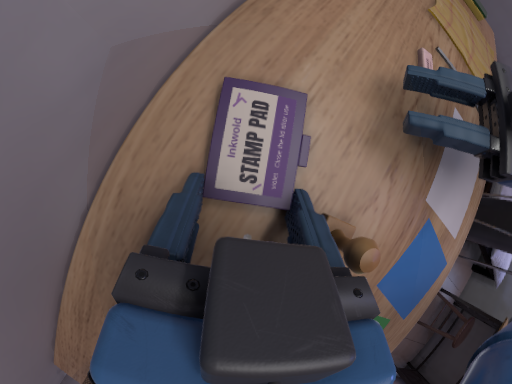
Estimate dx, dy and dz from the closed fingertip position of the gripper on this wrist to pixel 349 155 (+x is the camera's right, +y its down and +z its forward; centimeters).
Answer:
(8.7, -3.5, 1.4)

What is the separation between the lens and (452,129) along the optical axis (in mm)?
104

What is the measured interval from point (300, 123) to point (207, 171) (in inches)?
2.98

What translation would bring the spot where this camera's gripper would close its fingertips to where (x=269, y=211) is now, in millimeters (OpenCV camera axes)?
(17, 12, 10)

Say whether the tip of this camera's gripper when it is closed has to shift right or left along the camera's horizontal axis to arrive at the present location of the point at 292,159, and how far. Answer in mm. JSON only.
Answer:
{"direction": "right", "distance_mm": 33}

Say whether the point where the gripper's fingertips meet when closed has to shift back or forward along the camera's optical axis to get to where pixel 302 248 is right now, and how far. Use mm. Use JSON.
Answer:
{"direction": "back", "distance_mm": 102}

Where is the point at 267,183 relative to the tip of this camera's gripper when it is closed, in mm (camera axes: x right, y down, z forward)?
(15, -10, -7)

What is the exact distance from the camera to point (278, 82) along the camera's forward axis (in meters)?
0.159

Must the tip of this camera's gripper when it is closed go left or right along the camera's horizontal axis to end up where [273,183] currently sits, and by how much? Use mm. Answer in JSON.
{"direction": "right", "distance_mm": 19}

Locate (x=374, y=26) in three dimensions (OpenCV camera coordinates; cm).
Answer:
(13.2, -18.5, 16.4)

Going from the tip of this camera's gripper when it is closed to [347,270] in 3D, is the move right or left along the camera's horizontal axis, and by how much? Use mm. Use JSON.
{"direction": "right", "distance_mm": 50}

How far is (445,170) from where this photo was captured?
18.9 centimetres

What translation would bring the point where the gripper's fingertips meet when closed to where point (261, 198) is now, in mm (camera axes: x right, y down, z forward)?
(10, 1, -6)

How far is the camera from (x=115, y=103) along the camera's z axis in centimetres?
11.5

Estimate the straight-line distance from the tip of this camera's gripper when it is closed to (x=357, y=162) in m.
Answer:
0.101

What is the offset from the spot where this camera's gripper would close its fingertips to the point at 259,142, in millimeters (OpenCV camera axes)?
(9, -38, -10)

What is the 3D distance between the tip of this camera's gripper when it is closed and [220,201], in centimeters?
2.1

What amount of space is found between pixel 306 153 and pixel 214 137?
0.220 feet

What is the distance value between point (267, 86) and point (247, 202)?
8.6 cm

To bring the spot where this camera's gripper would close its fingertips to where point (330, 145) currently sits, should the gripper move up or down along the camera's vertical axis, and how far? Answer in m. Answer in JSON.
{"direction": "up", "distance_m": 0.042}
